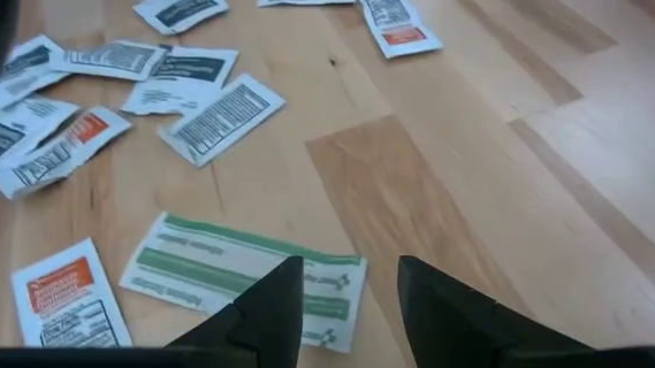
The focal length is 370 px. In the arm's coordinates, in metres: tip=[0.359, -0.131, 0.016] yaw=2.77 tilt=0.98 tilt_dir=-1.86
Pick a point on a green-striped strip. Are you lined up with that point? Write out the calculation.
Green-striped strip: pixel (251, 240)
Where the gripper would land if it went straight down: (357, 305)
Gap right in the picture ~ -0.039 m
Gap up in the picture ~ 0.027 m
Picture right, in the arm's axes = (cos(yaw), sin(yaw)) = (cos(2.77), sin(2.77)) = (-0.932, 0.363)
Picture up, in the arm's axes = (-sin(yaw), cos(yaw)) = (-0.363, -0.932)
Move = gap right * picture right + gap up * picture up = -0.039 * (-0.932, 0.363) + 0.027 * (-0.363, -0.932) = (0.027, -0.039) m
Goal = tip + move = (0.359, -0.131) + (0.027, -0.039) = (0.386, -0.170) m
Distance to move = sqrt(0.027**2 + (-0.039)**2) = 0.047 m
Lined up (within 0.02 m)? 0.047 >= 0.02, so no
